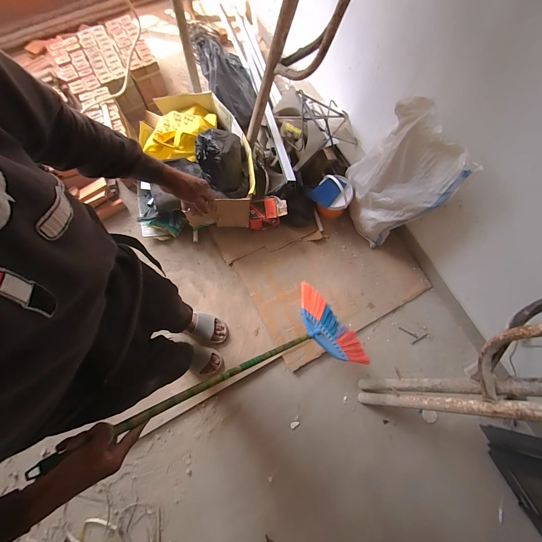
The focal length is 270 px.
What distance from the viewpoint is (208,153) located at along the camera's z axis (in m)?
1.054

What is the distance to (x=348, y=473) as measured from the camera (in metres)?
1.090

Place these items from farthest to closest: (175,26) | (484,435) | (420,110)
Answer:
(175,26), (484,435), (420,110)

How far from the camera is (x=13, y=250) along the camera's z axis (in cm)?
17.9

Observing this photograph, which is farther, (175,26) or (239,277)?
(175,26)

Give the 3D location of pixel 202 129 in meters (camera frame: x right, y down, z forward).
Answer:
(-0.287, -0.591, 1.109)

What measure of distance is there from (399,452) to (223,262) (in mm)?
1106

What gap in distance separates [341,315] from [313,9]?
53.99 inches

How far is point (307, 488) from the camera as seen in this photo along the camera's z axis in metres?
1.045

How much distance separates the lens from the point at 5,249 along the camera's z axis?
174mm

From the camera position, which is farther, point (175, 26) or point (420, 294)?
point (175, 26)

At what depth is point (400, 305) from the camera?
1.234 meters

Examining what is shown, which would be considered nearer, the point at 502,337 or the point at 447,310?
the point at 502,337

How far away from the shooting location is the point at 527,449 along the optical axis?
3.124 feet

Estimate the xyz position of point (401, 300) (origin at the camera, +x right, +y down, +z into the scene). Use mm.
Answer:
(607, 137, 1238)

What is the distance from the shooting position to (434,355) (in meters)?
1.174

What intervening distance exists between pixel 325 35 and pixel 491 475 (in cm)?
163.9

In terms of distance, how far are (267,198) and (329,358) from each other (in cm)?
75.5

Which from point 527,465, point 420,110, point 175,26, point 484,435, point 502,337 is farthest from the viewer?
point 175,26

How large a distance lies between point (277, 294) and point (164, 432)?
0.731m

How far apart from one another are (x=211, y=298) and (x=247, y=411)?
0.507 meters

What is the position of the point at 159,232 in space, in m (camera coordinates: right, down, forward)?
(-0.523, -0.180, 1.244)

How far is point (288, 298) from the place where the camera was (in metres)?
1.222
